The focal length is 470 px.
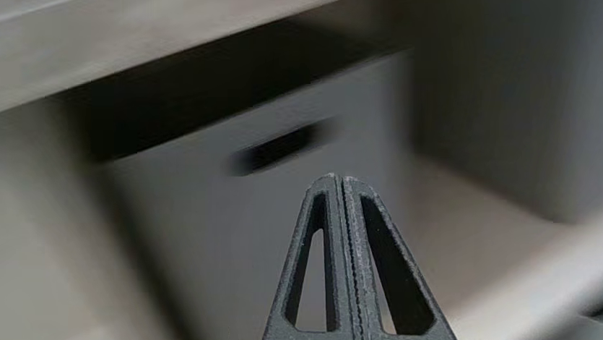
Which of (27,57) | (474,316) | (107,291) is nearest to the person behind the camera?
(27,57)

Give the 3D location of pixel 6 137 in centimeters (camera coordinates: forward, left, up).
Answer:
(17.6, 11.0, 1.2)

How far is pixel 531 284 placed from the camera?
0.535 metres

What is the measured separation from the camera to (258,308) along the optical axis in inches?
16.73

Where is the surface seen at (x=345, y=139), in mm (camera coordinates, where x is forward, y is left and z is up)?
(400, -37, 25)

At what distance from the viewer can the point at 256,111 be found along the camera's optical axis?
34.5 centimetres

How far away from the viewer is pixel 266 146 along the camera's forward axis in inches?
14.15

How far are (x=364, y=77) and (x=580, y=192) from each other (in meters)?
0.365

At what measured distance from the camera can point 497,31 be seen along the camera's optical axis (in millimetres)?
562

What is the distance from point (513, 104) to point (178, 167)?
1.446 ft

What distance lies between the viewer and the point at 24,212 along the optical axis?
18.3 centimetres

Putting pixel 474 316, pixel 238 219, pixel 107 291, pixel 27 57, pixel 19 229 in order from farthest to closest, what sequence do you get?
1. pixel 474 316
2. pixel 238 219
3. pixel 107 291
4. pixel 19 229
5. pixel 27 57

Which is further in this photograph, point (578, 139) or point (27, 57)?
point (578, 139)

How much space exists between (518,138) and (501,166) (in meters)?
0.058

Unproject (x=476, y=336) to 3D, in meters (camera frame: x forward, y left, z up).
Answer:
(0.490, -0.189, -0.178)

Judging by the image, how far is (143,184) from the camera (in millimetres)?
321

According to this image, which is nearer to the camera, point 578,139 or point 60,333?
point 60,333

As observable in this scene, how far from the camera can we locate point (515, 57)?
557mm

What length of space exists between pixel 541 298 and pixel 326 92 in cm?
35.6

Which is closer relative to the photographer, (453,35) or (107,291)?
(107,291)

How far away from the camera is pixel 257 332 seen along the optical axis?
0.436 meters

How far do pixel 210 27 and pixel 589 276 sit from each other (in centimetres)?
54.5

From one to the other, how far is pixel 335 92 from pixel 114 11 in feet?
0.806
